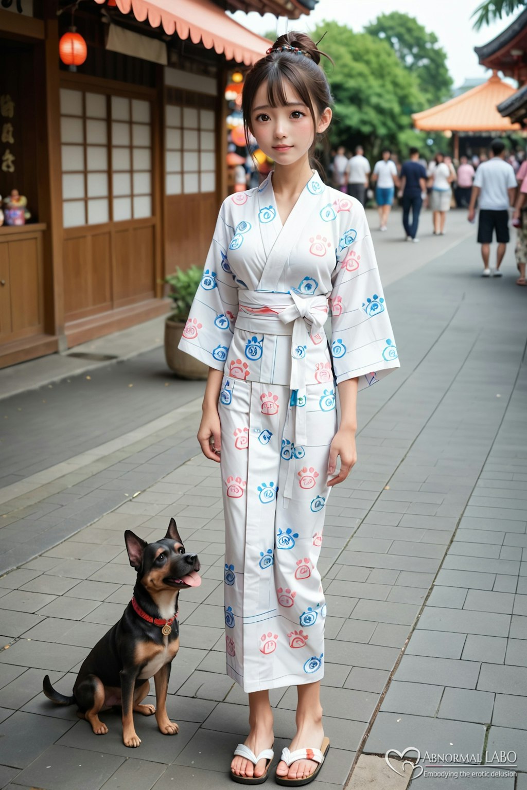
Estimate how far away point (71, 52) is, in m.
8.45
